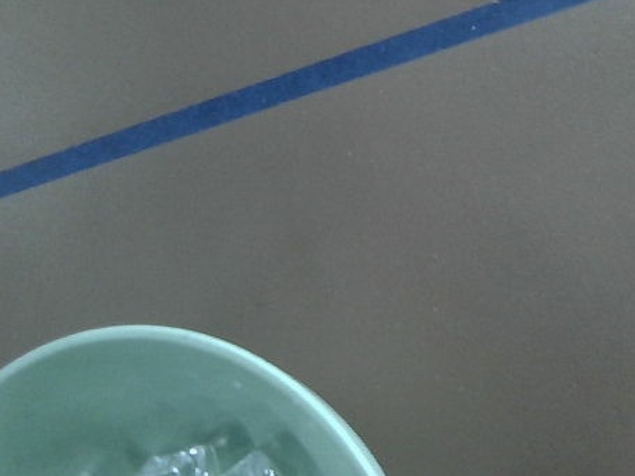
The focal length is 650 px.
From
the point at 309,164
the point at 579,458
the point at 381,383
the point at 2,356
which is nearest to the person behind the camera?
the point at 579,458

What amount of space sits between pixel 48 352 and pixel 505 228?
0.125 meters

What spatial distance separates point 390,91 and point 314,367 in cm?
8.9

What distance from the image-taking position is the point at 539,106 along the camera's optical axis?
0.186m

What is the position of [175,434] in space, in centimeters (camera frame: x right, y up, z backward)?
(-4.1, -5.7, -19.0)

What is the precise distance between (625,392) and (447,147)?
0.086 meters

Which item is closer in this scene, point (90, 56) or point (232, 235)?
point (232, 235)

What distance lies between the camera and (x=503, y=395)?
17.5 cm

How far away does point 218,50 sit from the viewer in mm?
225

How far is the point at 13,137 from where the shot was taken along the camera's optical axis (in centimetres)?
24.7

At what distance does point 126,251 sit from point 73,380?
60 mm

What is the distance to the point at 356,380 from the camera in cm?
18.9

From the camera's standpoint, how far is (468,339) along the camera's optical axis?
18.1cm

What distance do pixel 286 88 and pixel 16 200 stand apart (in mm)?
107

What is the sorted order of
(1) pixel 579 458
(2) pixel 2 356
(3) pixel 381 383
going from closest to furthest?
(1) pixel 579 458, (3) pixel 381 383, (2) pixel 2 356

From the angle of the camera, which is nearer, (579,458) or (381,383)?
(579,458)

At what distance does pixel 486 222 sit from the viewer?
0.185 meters

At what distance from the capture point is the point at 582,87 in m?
0.183

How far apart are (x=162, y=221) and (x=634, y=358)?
0.496 feet

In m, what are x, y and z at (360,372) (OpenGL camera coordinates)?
(0.013, -0.040, -0.189)

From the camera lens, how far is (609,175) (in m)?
0.176

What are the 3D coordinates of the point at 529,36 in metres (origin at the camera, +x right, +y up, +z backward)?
(0.064, 0.060, -0.191)

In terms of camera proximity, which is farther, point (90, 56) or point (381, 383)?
point (90, 56)
